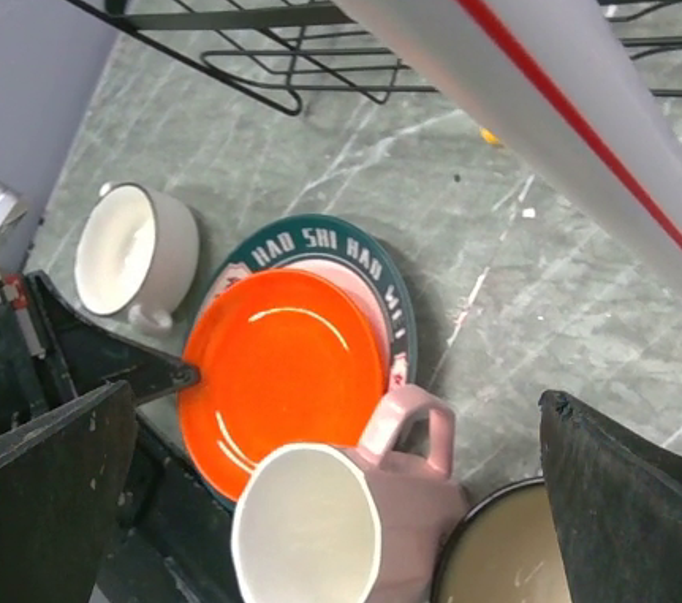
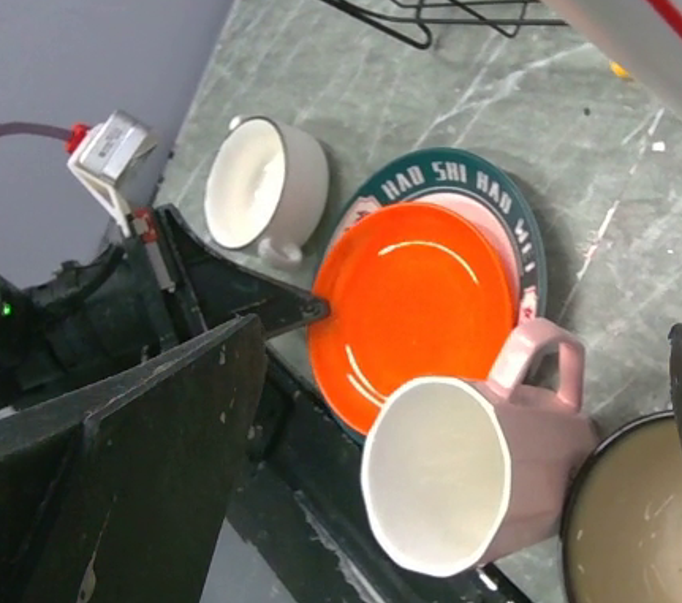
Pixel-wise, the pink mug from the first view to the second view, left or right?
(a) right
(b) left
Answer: a
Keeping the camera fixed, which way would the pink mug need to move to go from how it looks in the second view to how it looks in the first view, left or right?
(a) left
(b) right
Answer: a
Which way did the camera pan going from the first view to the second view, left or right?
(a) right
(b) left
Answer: b
